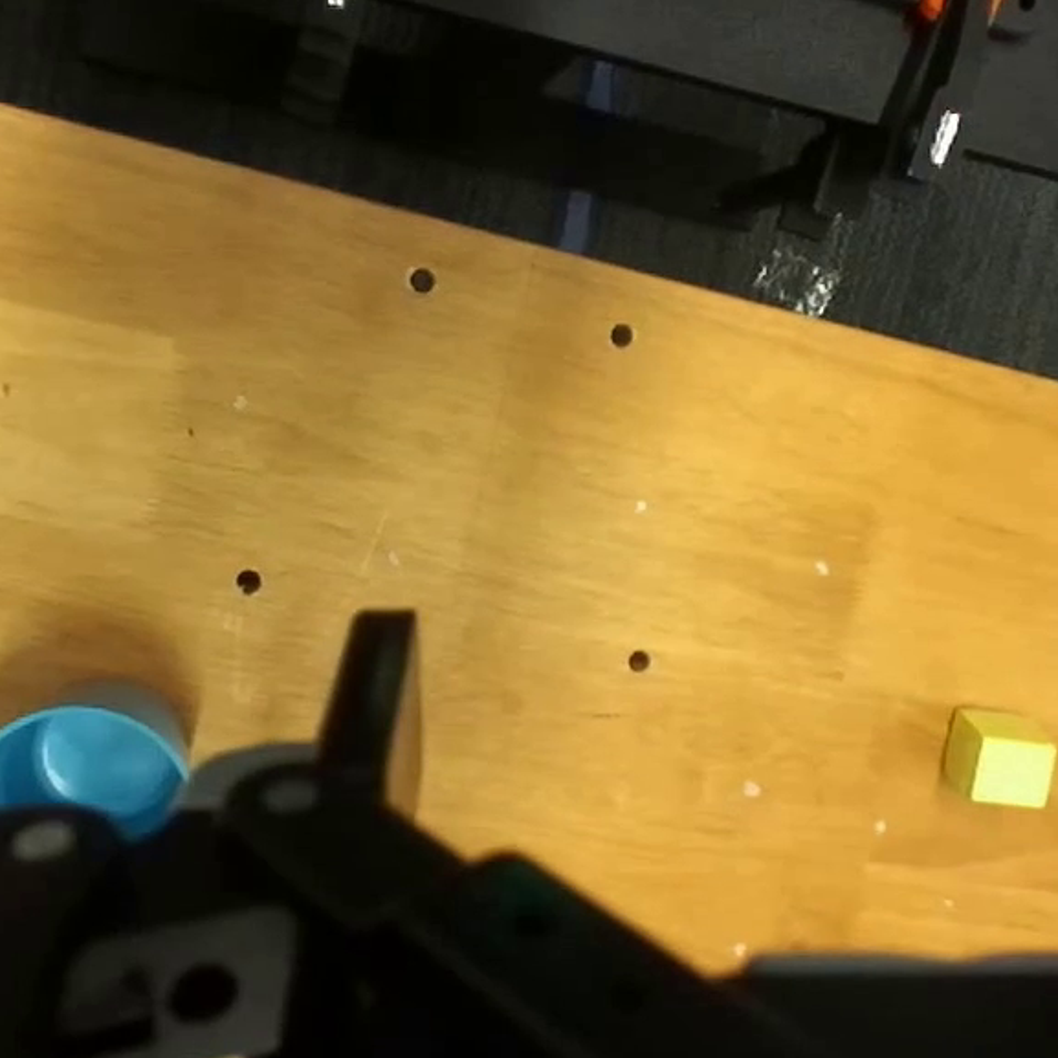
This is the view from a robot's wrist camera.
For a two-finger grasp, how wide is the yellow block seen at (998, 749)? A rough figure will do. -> About 5 centimetres.
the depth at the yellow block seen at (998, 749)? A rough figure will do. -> About 57 centimetres.
